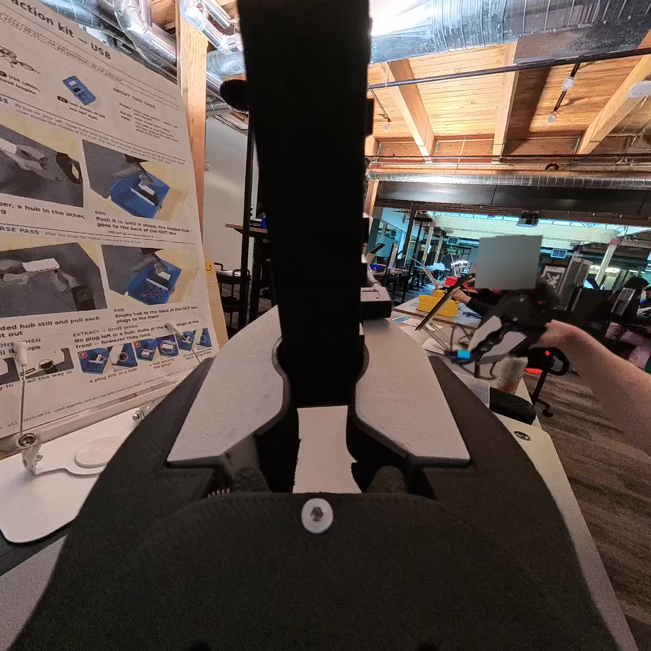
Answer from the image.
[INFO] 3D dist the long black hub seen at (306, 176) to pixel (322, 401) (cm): 7
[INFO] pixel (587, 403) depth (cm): 262
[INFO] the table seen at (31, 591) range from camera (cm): 26
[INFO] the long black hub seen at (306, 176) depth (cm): 6
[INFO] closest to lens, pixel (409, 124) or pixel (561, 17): pixel (561, 17)
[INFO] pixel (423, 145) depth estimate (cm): 491
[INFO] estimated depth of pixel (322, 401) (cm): 10
